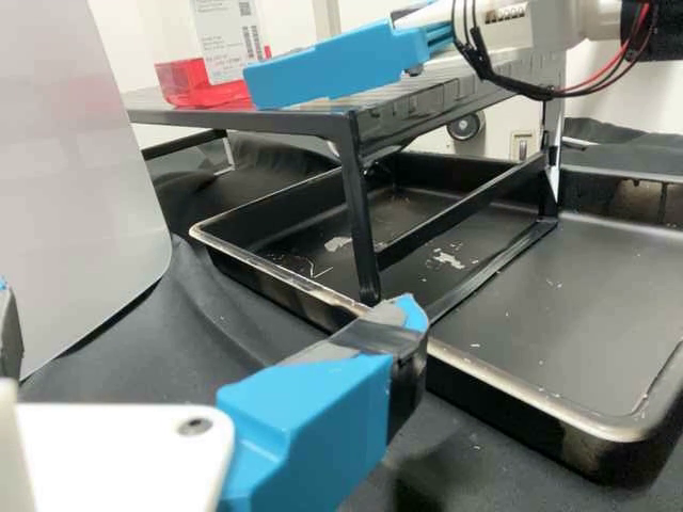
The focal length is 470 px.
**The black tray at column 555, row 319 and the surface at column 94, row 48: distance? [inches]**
About 14.1 in apart.

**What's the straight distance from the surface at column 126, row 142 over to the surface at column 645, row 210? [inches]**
Approximately 15.7 in.

